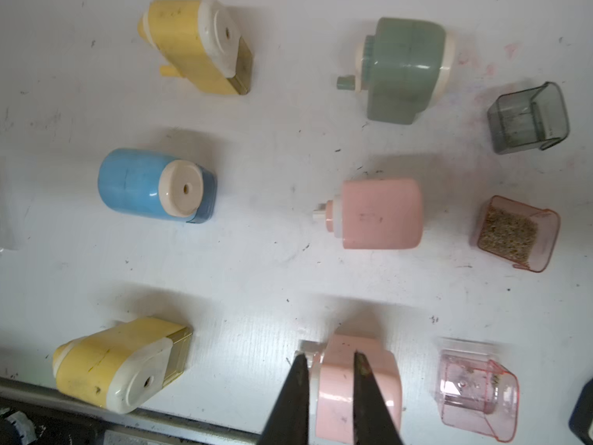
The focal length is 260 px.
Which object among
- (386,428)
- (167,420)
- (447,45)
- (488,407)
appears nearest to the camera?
(386,428)

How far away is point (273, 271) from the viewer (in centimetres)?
29.3

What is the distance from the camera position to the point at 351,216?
206mm

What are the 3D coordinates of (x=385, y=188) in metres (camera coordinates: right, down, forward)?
(0.072, -0.025, 0.202)

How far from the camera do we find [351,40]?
305mm

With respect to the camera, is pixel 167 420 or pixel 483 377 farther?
pixel 167 420

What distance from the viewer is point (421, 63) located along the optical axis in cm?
20.3

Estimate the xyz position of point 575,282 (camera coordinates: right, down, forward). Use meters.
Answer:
(0.280, 0.056, 0.230)

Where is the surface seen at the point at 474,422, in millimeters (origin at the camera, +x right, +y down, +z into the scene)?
(171, 179, 231)

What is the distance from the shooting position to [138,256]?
0.33m

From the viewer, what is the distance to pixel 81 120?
0.36m

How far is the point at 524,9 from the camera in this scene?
0.27m

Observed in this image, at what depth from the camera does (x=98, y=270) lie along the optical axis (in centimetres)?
33.5

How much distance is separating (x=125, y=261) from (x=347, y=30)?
0.36m

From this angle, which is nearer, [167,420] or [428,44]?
[428,44]

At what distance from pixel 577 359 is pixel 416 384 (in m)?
0.15

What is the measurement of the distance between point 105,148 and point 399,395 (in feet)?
1.33

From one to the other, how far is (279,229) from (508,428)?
11.42 inches

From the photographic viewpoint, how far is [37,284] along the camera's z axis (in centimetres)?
34.8

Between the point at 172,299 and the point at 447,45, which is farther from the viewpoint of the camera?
the point at 172,299

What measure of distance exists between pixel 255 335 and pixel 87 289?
0.21 m

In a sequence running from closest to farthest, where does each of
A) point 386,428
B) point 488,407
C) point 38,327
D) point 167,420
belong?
point 386,428, point 488,407, point 167,420, point 38,327

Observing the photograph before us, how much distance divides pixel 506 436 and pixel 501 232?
183 millimetres
